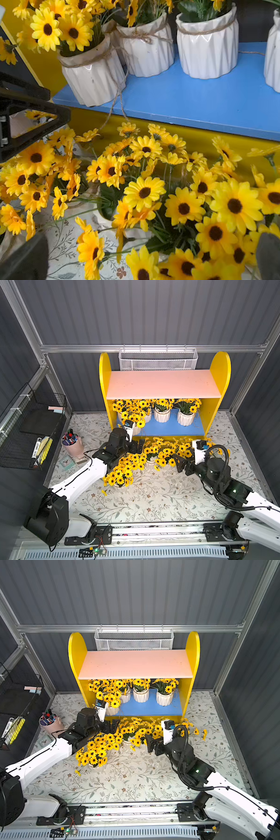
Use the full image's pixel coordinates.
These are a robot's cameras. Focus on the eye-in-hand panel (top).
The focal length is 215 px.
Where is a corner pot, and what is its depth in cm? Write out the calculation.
Position in the image: (91, 75)
Endpoints: (68, 85), (120, 62)
Apparent size = √((120 - 68)² + (85 - 62)²) = 57 px
True size ≈ 8.7 cm
Depth = focal length × true size / apparent size = 215 × 8.7 / 57 = 32.8 cm
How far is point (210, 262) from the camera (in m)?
0.168
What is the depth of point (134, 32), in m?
0.337
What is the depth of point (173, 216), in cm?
21.0
